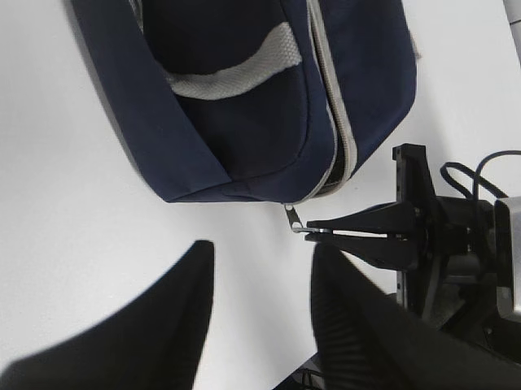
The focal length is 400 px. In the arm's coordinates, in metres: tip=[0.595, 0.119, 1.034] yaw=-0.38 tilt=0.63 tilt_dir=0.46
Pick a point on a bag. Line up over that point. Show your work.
Bag: at (252, 99)
Spot straight below the gripper: (131, 238)
Offset right in the picture ≈ 0.025 m
Offset up in the picture ≈ 0.079 m
Picture right, in the arm's axes = (cos(yaw), sin(yaw)) = (cos(-0.38), sin(-0.38)) = (0.929, -0.371)
Picture up, in the arm's axes = (-sin(yaw), cos(yaw)) = (0.371, 0.929)
Move = offset right * picture right + offset up * picture up = 0.025 * (0.929, -0.371) + 0.079 * (0.371, 0.929) = (0.053, 0.064) m
Goal = tip + move = (0.595, 0.119) + (0.053, 0.064) = (0.648, 0.183) m
Length of the move = sqrt(0.053^2 + 0.064^2) = 0.083 m
Lined up already (within 0.02 m)? 0.083 >= 0.02, so no
